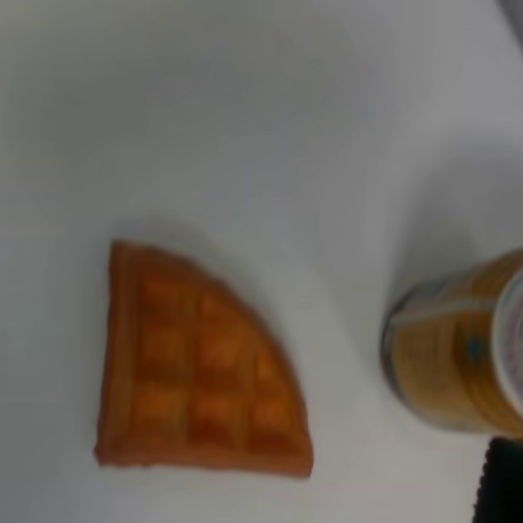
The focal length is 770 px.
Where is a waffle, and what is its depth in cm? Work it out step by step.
Position in the image: (201, 392)
Edges: (203, 466), (217, 280)
Apparent size = sqrt((217 - 203)^2 + (466 - 280)^2) = 187 px
Actual size ≈ 6.8 cm
Distance from the camera = focal length * actual size / apparent size = 770 * 6.8 / 187 = 28.0 cm
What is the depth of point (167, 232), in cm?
30.5
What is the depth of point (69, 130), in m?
0.307
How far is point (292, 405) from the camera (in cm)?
27.6
